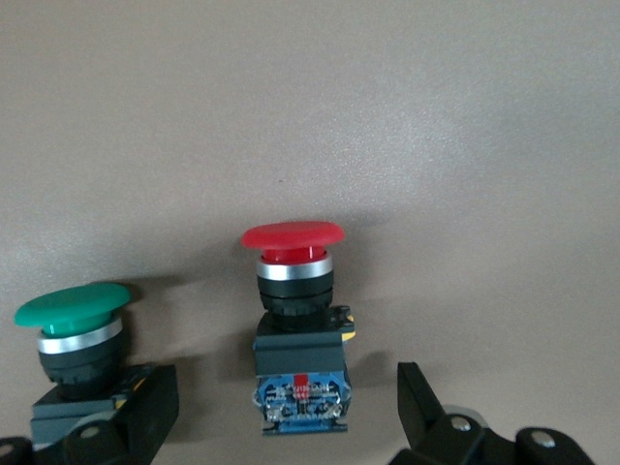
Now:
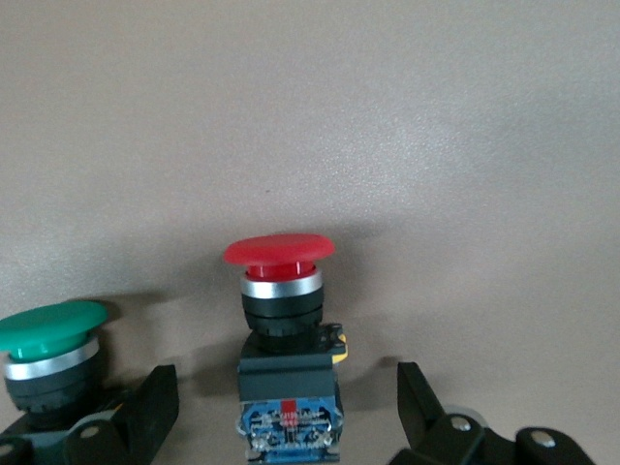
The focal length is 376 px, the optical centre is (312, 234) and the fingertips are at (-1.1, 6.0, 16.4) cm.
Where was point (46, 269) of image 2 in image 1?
[71, 253]
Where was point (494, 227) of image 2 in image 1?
[494, 216]
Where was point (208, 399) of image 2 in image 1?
[224, 375]
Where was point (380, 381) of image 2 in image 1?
[384, 360]
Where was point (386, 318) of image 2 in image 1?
[390, 301]
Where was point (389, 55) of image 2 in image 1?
[397, 52]
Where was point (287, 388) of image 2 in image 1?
[300, 363]
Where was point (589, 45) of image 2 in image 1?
[587, 43]
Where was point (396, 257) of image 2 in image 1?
[401, 244]
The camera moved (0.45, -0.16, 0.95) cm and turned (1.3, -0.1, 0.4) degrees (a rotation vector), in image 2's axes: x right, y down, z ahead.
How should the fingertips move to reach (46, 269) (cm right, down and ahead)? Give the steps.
Match in image 1: (71, 253)
Lens distortion: small
Corrected for the turn = (71, 253) rotated by (-1.3, 0.1, -0.4) degrees = (72, 263)
Shift in x = 72 - 46 = 26 px
Pixels from centre = 72 - 312 = -240 px
Depth = (focal length · move right - pixels from centre · move ahead) / shift = (376 · 0.45 - (-240) · 0.95) / 26 = (169.2 - (-228)) / 26 = 397.2 / 26 = 15.3 cm
Right of the camera = (x - centre x) · depth / focal length = (46 - 312) · 15.3 / 376 = -10.8 cm
Down from the camera = (y - centre y) · depth / focal length = (269 - 234) · 15.3 / 376 = 1.4 cm
From the fingertips = (right, down, depth) - fingertips = (-10.8, 1.4, 15.3) - (-1.1, 6.0, 16.4) = (-9.7, -4.6, -1.1) cm
Between the fingers? no
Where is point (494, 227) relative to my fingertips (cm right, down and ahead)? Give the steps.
Match in image 1: (494, 216)
Lens distortion: small
Corrected for the turn = (494, 216) rotated by (-1.3, 0.1, -0.4) degrees = (495, 223)
Shift in y = 223 - 227 = -4 px, too small to triangulate
Depth ≈ 15.2 cm
Right of the camera = (x - centre x) · depth / focal length = (494 - 312) · 15.2 / 376 = 7.4 cm
Down from the camera = (y - centre y) · depth / focal length = (227 - 234) · 15.2 / 376 = -0.3 cm
From the fingertips = (right, down, depth) - fingertips = (7.4, -0.3, 15.2) - (-1.1, 6.0, 16.4) = (8.5, -6.3, -1.2) cm
Between the fingers? no
